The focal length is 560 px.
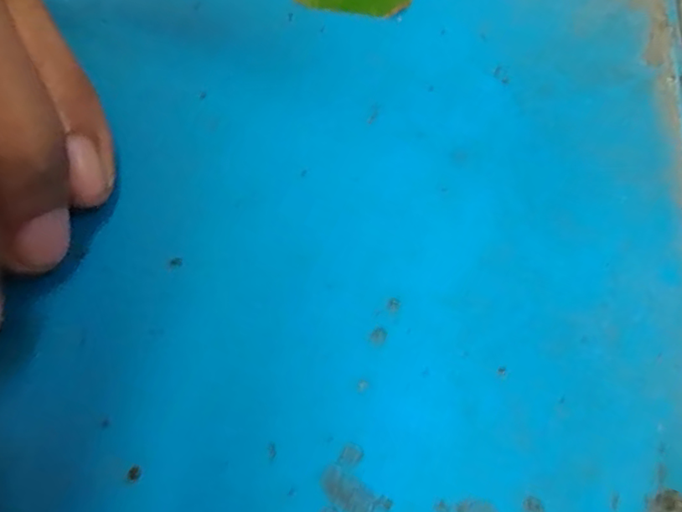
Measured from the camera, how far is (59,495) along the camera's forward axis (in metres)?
0.083

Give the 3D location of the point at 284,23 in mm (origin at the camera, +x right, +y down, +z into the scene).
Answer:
(-12, -48, 117)

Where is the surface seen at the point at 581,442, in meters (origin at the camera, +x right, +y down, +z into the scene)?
(0.036, 0.028, 0.083)

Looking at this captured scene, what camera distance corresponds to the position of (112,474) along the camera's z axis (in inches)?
3.32

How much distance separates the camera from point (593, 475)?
8.1 cm

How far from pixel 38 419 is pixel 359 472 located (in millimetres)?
50

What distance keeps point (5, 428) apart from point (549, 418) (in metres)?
0.083

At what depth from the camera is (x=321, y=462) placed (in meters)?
0.083

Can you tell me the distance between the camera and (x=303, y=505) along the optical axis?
8.1 cm

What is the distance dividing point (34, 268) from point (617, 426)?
3.71 inches

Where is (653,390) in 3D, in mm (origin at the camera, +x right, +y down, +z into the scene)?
(49, 21, 85)

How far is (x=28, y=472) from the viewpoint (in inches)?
3.34

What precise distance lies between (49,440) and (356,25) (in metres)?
0.094

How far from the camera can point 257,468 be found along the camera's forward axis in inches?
3.30

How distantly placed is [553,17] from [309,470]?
101 mm

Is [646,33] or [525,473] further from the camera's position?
[646,33]

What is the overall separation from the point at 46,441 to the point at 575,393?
0.081 metres

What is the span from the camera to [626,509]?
79 mm

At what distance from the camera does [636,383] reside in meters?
0.085

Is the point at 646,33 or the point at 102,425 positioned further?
the point at 646,33
